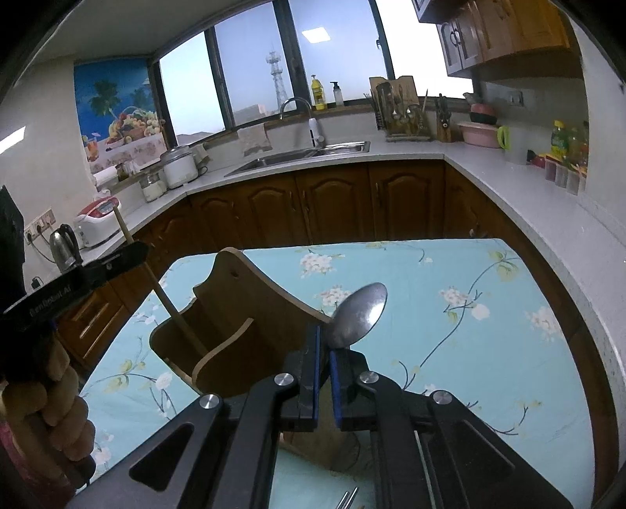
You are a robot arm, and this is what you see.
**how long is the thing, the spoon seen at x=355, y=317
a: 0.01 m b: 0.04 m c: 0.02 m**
b

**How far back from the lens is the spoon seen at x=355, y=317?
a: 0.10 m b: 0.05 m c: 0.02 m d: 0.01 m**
a

